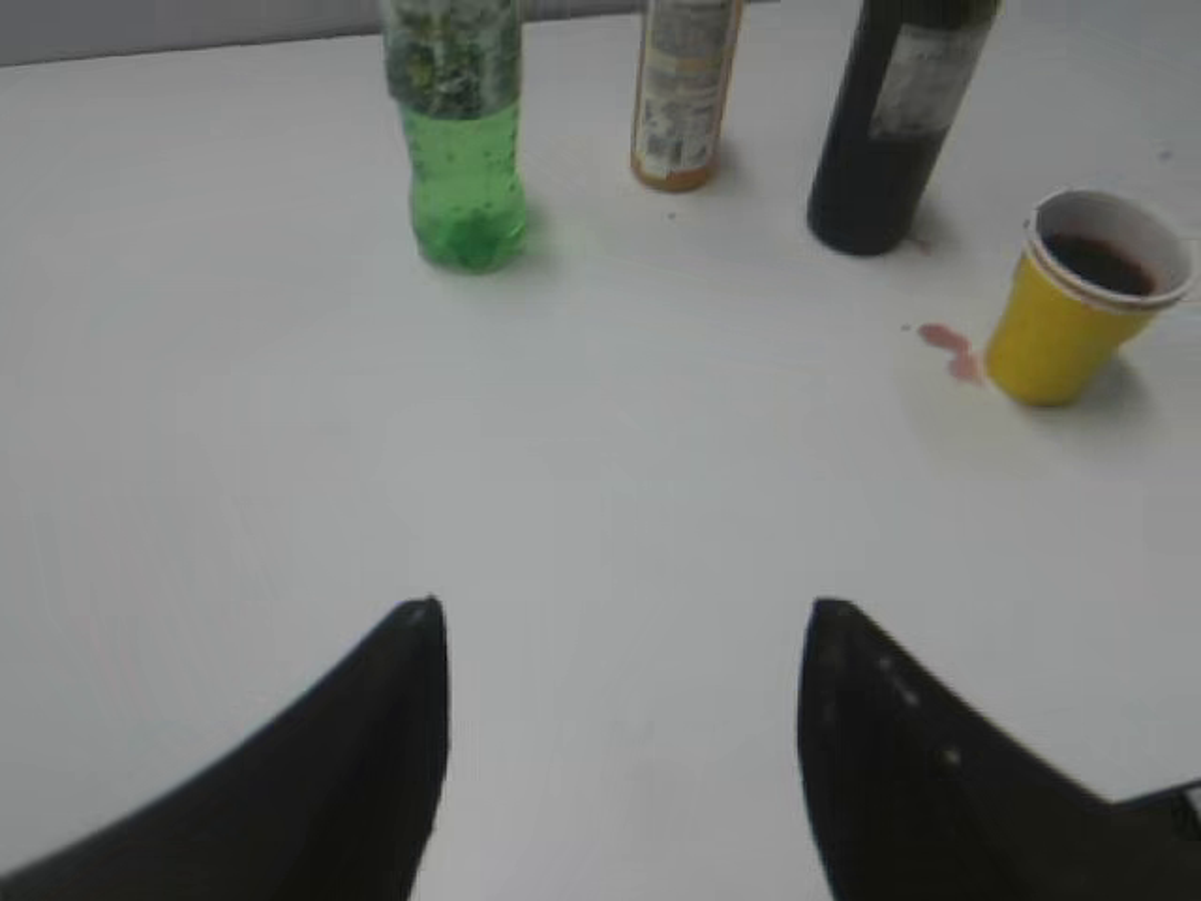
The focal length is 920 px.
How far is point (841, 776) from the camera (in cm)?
10.1
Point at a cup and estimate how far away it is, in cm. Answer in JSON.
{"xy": [1085, 303], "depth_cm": 38.5}
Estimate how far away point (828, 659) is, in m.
0.105
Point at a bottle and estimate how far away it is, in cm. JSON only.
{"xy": [897, 122], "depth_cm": 43.8}
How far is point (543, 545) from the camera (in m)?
0.380
